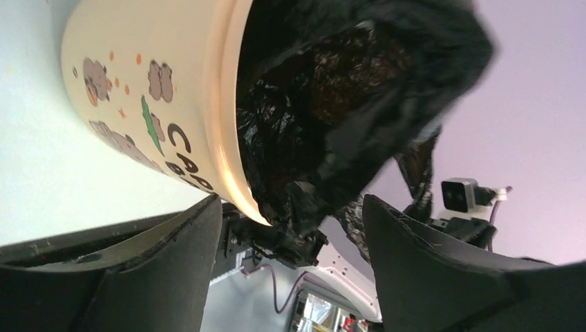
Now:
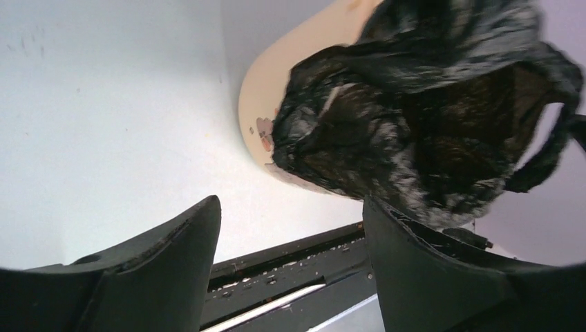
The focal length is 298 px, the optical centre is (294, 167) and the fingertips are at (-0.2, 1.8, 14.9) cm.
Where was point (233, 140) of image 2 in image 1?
[51, 83]
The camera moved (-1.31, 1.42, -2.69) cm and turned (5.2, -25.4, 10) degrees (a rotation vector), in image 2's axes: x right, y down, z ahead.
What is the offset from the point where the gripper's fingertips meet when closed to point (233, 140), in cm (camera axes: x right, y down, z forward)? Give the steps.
In image 1: (51, 83)
Lens distortion: small, but the parallax is too slight for a reliable depth
Estimated depth: about 39.3 cm
Right of the camera = (x - centre x) * depth / focal length = (233 - 294) * 39.3 / 298 = -8.0 cm
Down from the camera = (y - centre y) * depth / focal length = (140 - 167) * 39.3 / 298 = -3.6 cm
Offset = (right, down, depth) - fingertips = (-8.0, -3.6, 39.3) - (-0.2, 1.8, 14.9) = (-7.8, -5.4, 24.4) cm
Between the fingers? no
